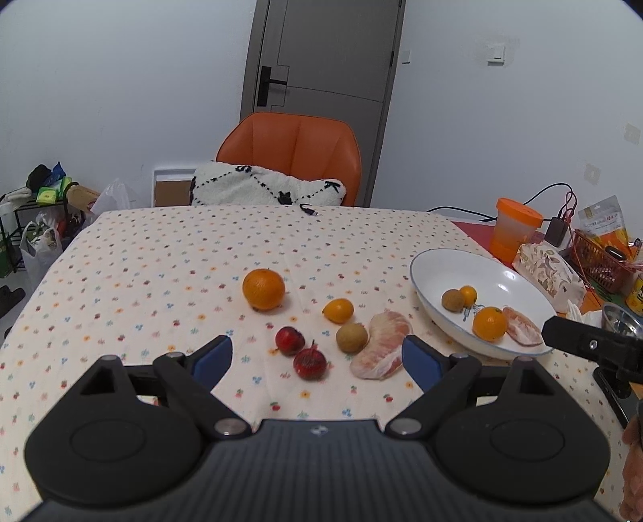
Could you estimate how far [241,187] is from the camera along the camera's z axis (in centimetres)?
82.9

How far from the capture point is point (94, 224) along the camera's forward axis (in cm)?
38.9

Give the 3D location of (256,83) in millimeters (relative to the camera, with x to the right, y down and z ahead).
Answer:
(-344, -1006, 1378)

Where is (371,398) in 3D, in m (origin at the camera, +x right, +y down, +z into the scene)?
(0.041, 0.102, 0.216)

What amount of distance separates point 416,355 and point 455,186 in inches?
50.40

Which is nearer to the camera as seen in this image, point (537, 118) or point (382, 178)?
point (537, 118)

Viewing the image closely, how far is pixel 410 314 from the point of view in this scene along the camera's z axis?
31.7 cm

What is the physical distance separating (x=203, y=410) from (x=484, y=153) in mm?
1278

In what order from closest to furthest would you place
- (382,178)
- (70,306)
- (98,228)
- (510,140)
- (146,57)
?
(70,306), (98,228), (510,140), (146,57), (382,178)

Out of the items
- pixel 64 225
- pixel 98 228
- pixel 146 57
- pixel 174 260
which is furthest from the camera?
pixel 64 225

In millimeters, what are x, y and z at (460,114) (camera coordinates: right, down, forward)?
(630, -688, 1100)

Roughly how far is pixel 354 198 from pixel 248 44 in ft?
3.82

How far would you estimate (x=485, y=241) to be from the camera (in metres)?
0.56

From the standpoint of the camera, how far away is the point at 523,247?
45.0cm

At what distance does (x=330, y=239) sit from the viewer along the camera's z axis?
0.45 metres

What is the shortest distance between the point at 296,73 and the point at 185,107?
638 mm

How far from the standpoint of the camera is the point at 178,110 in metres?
1.33

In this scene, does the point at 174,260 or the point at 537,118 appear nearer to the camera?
the point at 174,260

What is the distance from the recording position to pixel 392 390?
0.22 metres

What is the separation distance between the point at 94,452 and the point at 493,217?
4.059ft

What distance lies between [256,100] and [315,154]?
2.662 feet

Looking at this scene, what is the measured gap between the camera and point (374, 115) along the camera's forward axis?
65.32 inches

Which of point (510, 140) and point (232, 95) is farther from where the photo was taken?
point (232, 95)
